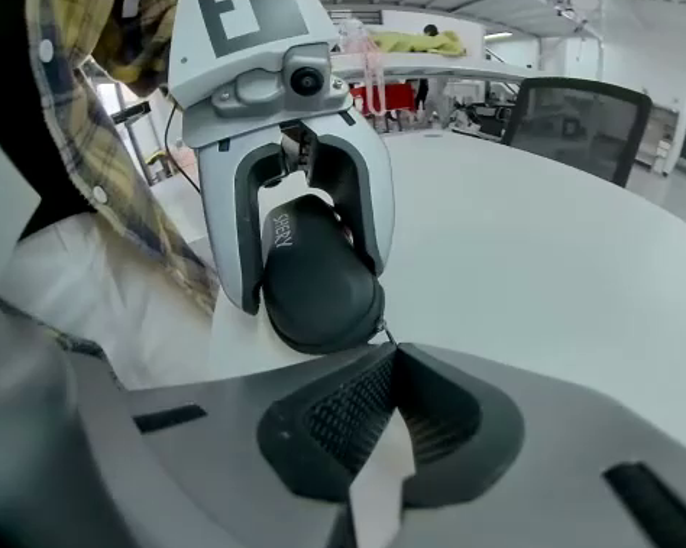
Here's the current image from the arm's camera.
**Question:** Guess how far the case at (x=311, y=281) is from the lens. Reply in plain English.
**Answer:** Its depth is about 12.1cm.

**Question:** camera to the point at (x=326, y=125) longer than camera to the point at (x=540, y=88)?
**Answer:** No

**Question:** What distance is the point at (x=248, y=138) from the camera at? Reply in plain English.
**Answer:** It's 10.8cm away.

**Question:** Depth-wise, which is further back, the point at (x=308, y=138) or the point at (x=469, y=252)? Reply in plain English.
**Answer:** The point at (x=469, y=252) is further away.

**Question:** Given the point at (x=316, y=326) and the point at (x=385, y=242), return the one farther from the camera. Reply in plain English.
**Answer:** I think the point at (x=385, y=242).

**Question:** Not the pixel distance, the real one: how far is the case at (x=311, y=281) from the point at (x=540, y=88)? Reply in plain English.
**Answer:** It comes to 98.8cm.

